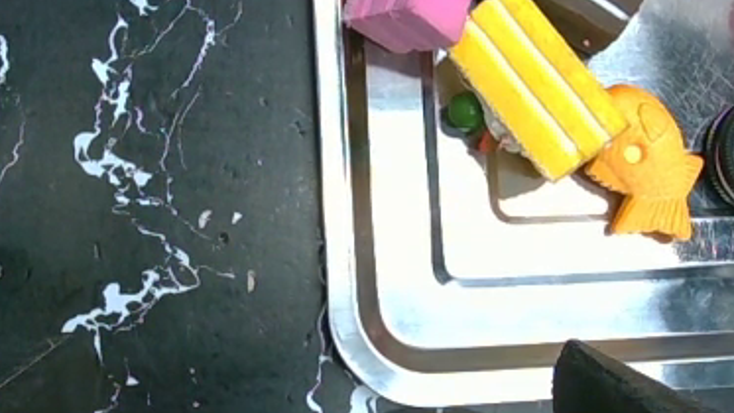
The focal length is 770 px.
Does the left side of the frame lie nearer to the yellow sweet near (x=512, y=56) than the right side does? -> no
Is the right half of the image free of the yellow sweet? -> no
